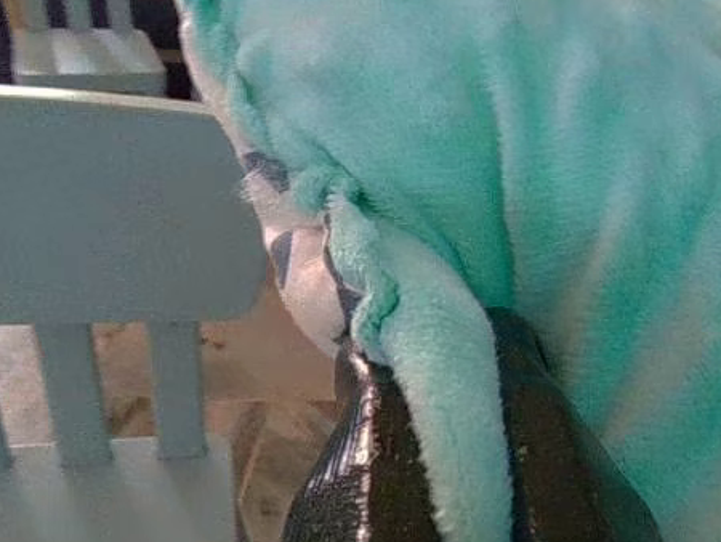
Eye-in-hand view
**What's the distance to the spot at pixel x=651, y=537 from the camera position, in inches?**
2.4 in.

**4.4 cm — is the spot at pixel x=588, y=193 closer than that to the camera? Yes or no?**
No

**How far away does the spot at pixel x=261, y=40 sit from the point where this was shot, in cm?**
It's about 11.0 cm away.

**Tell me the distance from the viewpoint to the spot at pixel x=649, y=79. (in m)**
The camera is 0.104 m from the spot at pixel x=649, y=79.

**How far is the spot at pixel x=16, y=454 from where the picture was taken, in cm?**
Looks like 57.4 cm.

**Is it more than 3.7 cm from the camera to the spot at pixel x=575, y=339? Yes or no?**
Yes

